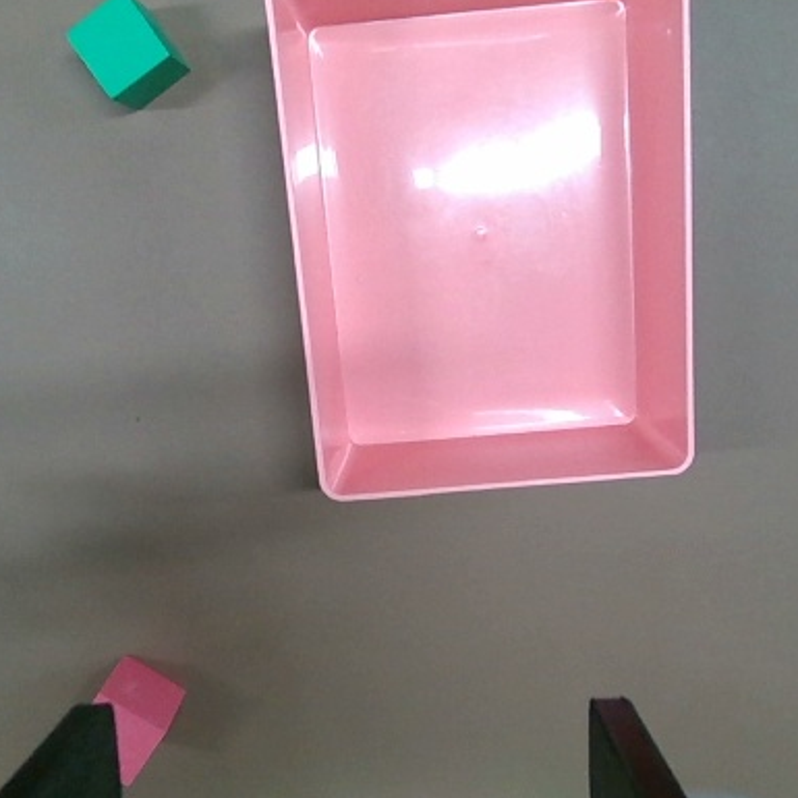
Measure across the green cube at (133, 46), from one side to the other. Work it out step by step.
True size ≈ 5.1 cm
Edges: (96, 76), (158, 28)
Size in pixels = √((158 - 96)² + (76 - 28)²) = 78 px
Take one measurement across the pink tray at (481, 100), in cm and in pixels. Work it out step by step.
True size ≈ 24.3 cm
Edges: (295, 237), (689, 198)
Size in pixels = √((689 - 295)² + (237 - 198)²) = 396 px
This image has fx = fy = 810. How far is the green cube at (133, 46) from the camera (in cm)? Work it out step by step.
Depth = focal length × true size / size in pixels = 810 × 5.1 / 78 = 53.0 cm
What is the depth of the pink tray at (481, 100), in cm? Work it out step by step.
Depth = focal length × true size / size in pixels = 810 × 24.3 / 396 = 49.7 cm
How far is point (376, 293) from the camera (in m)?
0.58
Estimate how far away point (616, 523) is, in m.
0.62
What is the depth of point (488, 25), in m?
0.54
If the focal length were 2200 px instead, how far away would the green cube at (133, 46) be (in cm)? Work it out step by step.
Depth = focal length × true size / size in pixels = 2200 × 5.1 / 78 = 143.8 cm
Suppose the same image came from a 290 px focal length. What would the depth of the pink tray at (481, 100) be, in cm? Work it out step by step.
Depth = focal length × true size / size in pixels = 290 × 24.3 / 396 = 17.8 cm
